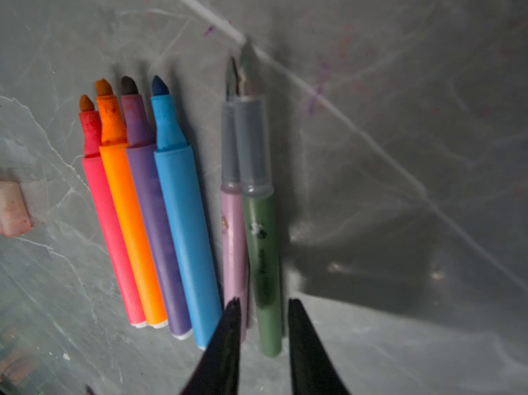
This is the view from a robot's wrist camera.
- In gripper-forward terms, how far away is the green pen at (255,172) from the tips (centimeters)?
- Approx. 1.2 cm
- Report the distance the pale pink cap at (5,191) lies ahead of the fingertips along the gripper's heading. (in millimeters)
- Approx. 86 mm
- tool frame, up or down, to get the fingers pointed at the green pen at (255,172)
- Up
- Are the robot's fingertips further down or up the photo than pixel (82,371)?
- Up
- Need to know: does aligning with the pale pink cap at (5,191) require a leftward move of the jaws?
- Yep
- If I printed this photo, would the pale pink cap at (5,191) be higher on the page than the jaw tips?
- Yep
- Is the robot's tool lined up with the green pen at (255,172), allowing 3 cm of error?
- Nope
